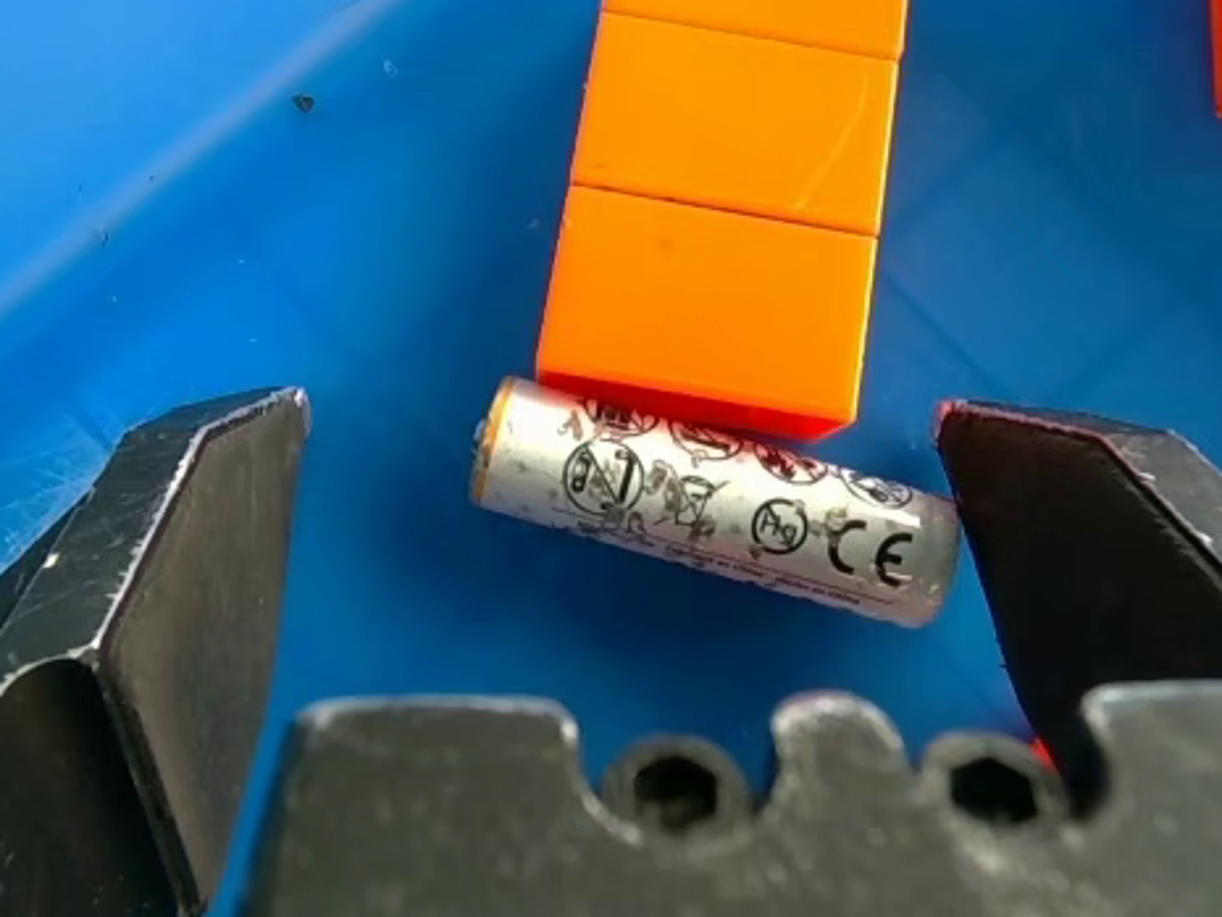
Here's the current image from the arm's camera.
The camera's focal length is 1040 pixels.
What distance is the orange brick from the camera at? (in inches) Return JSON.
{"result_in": 4}

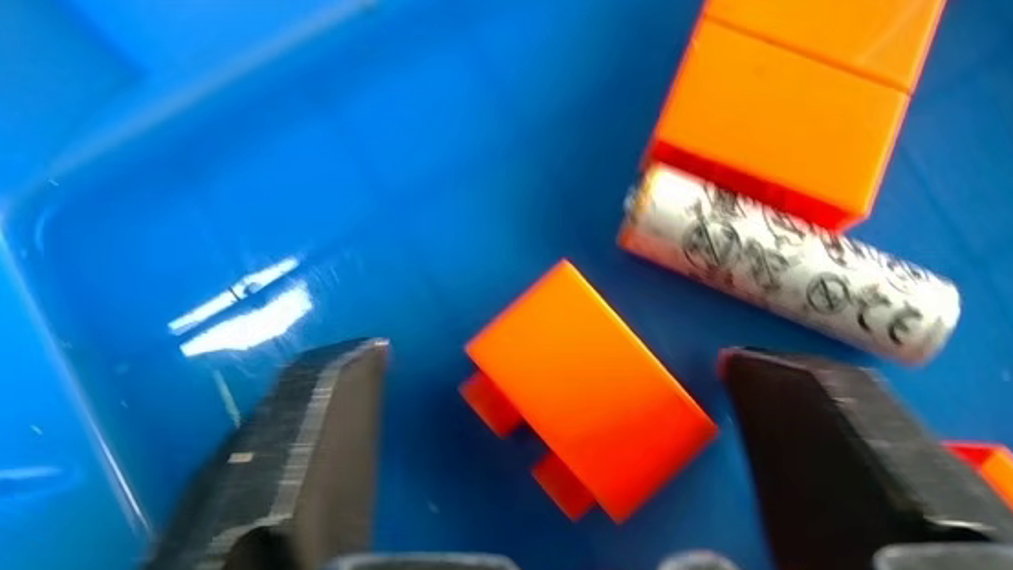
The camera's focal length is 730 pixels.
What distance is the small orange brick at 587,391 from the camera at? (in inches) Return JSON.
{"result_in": 4}

